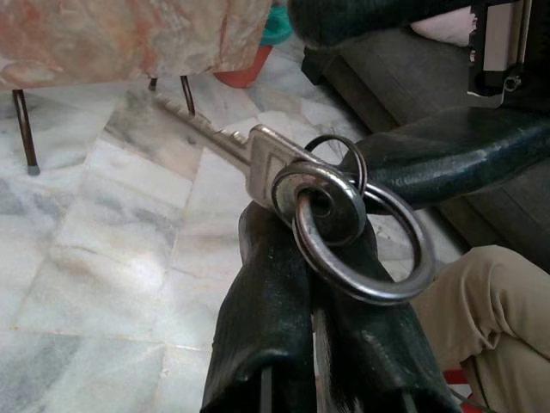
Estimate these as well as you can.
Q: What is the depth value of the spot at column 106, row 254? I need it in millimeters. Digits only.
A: 869
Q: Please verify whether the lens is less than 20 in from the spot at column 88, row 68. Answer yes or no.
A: No
